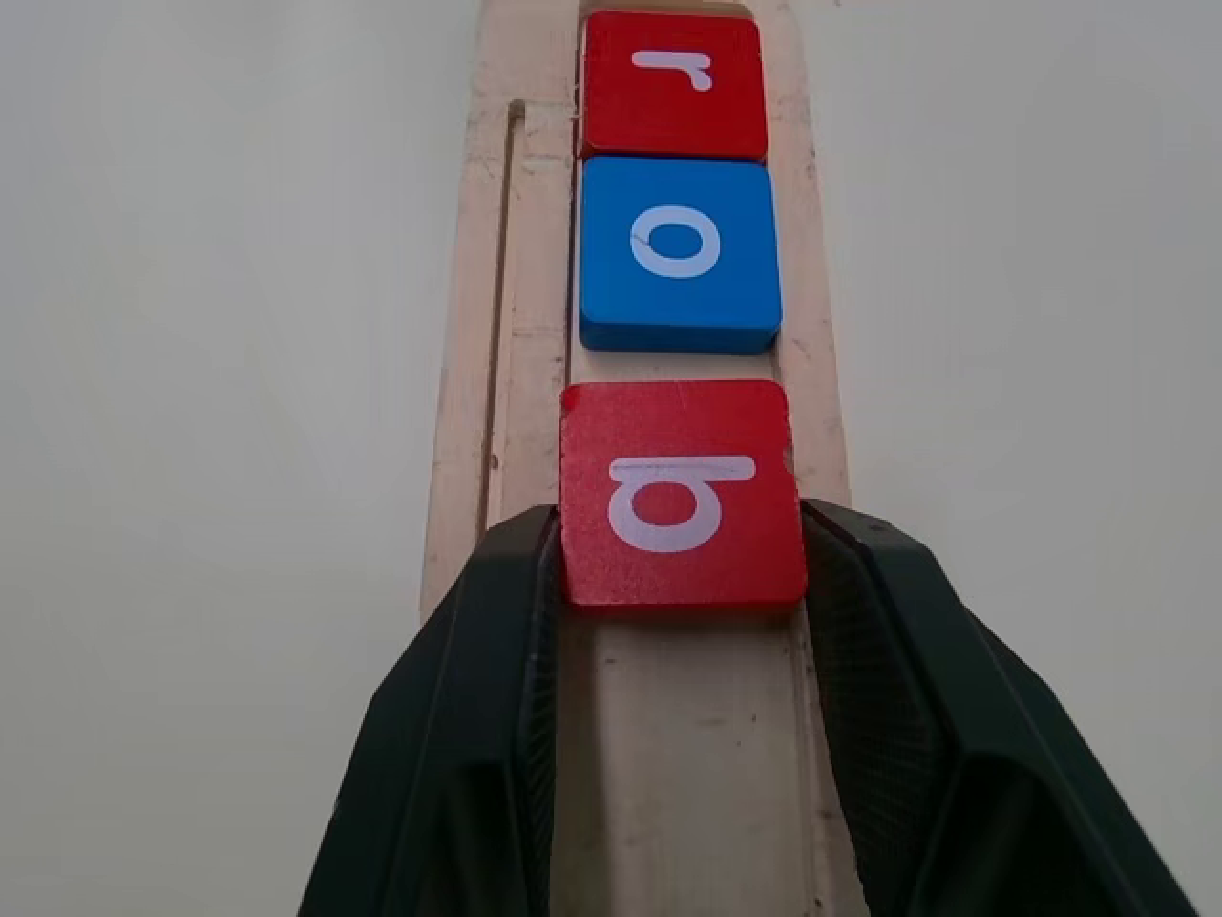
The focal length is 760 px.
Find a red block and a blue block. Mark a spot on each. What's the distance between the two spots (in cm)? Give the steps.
Red block: pixel (680, 520), depth: about 9.2 cm
Blue block: pixel (680, 276), depth: about 10.9 cm
Difference across the image: about 3.4 cm
Depth difference = 10.9 - 9.2 = 1.7 cm
Total distance = sqrt(difference across the image^2 + depth difference^2) = sqrt(3.4^2 + 1.7^2) = 3.8 cm
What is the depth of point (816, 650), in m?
0.092
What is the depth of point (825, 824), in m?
0.090
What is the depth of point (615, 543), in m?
0.091
